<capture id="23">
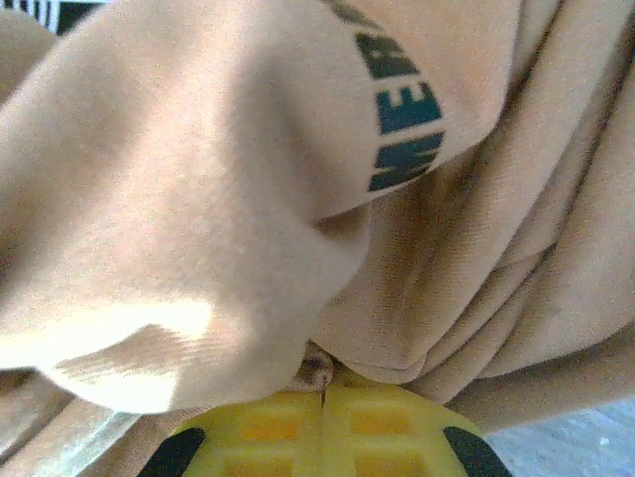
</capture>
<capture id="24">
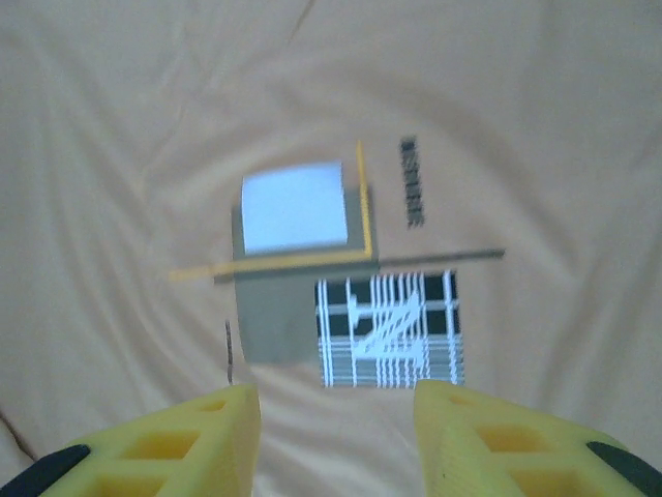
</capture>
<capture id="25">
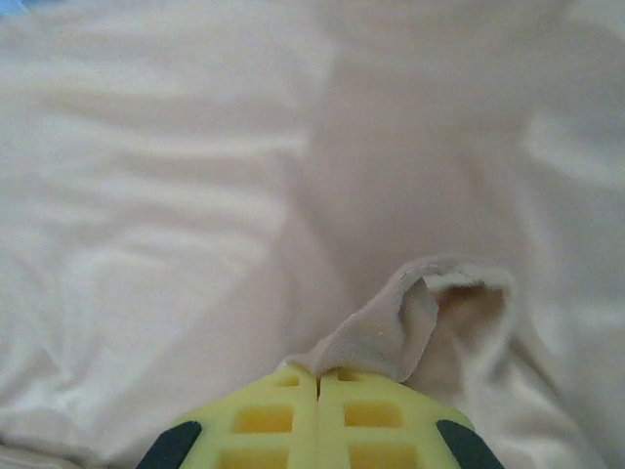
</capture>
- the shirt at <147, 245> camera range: 19.8cm
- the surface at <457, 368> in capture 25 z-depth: 15.7cm
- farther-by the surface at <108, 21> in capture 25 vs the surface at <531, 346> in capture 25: 3.9cm
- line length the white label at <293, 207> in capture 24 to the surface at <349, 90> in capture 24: 7.0cm
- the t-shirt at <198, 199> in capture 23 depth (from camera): 5.0cm
